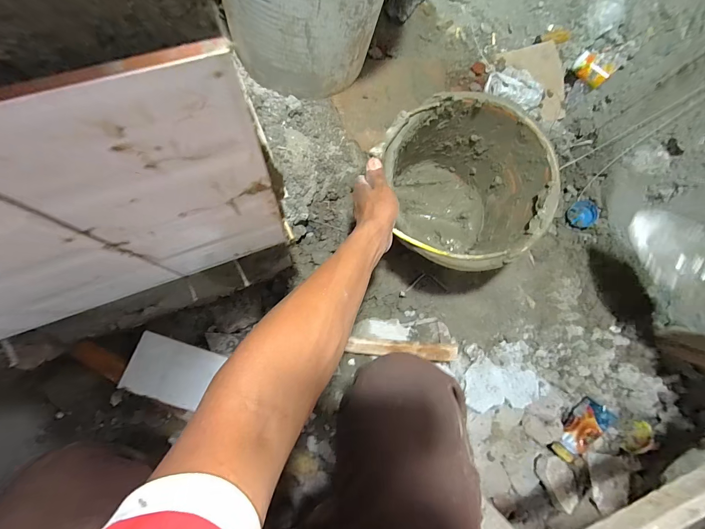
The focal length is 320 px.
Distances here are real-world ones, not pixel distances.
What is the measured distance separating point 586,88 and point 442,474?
2.931 feet

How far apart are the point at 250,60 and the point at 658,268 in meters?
0.784

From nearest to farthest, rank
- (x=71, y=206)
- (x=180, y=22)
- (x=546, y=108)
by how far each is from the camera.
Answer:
(x=180, y=22)
(x=71, y=206)
(x=546, y=108)

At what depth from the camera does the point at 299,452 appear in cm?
60.5

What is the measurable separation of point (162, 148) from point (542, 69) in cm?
91.2

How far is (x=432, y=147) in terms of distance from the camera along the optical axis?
62.0cm

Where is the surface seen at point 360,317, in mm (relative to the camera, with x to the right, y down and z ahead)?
(16, 106, 641)

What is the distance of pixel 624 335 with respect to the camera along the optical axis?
69.6 centimetres

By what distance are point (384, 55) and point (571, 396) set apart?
858mm

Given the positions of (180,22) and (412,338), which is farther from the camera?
(412,338)

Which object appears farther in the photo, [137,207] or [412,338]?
[412,338]

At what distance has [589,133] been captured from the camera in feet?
2.398

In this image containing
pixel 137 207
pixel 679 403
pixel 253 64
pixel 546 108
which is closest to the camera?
pixel 137 207

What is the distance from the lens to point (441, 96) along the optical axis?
1.606ft

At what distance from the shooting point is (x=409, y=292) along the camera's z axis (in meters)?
0.678

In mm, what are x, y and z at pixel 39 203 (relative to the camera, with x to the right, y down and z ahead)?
(-152, -30, 155)

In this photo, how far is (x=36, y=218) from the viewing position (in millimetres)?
166

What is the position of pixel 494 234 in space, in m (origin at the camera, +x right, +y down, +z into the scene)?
(0.260, -0.054, 0.588)

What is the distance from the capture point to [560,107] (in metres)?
0.762

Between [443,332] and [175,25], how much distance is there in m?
0.637

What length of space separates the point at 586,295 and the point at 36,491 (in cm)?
93.9

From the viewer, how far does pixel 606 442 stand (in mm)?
688

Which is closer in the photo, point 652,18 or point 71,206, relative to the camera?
point 71,206
